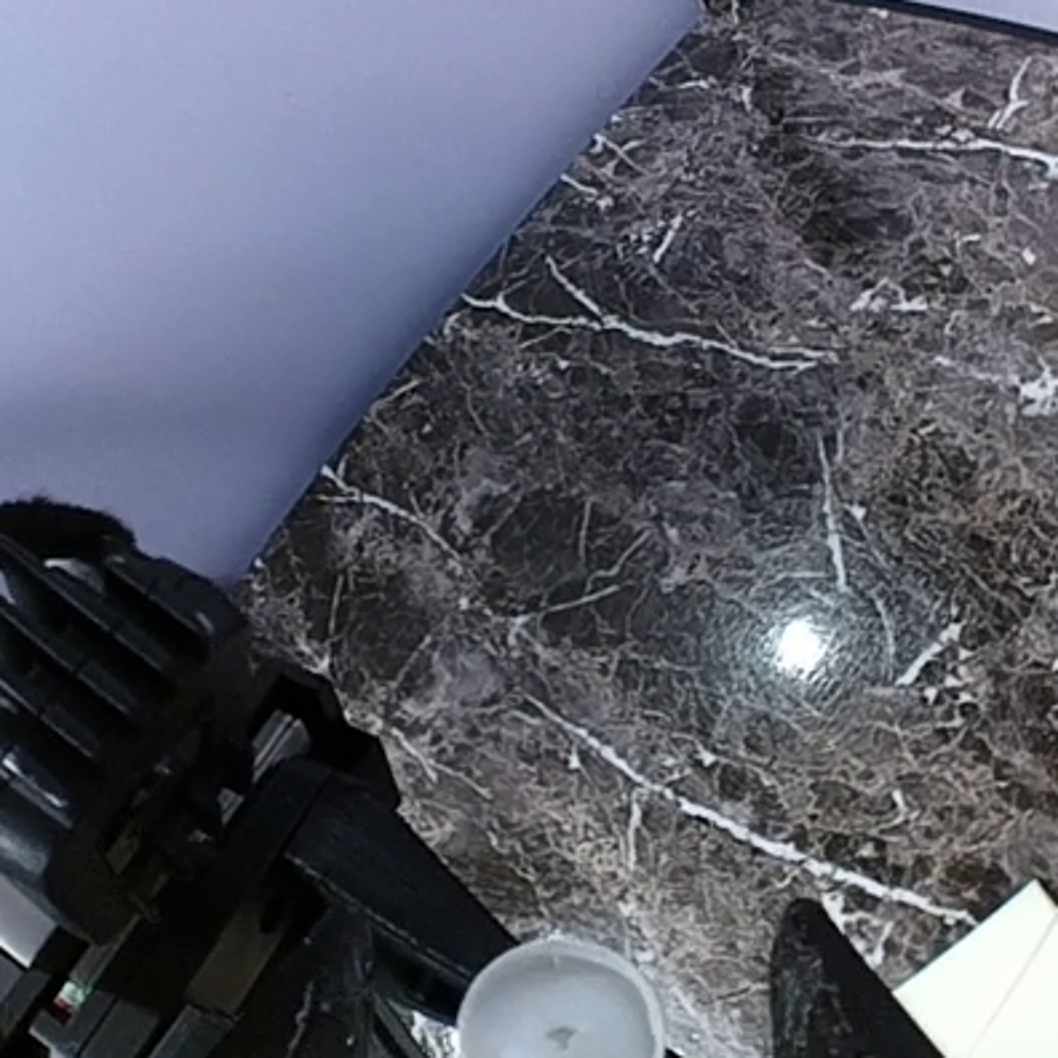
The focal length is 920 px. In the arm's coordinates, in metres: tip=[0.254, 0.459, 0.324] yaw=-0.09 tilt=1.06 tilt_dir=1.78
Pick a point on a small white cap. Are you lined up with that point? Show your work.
Small white cap: pixel (559, 1027)
Spot straight below the gripper: (571, 945)
Error right in the image ≈ 0.003 m
Error up in the image ≈ -0.009 m
Image right, in the arm's axes = (cos(yaw), sin(yaw)) = (cos(-0.09), sin(-0.09)) = (0.996, -0.090)
Image up, in the arm's axes = (-sin(yaw), cos(yaw)) = (0.090, 0.996)
Move = error right * image right + error up * image up = 0.003 * (0.996, -0.090) + (-0.009) * (0.090, 0.996) = (0.002, -0.009) m
Target = tip + move = (0.254, 0.459) + (0.002, -0.009) = (0.256, 0.450) m
Length of the move = sqrt(0.002^2 + (-0.009)^2) = 0.009 m
Lined up (within 0.02 m)? 0.009 < 0.02, so yes
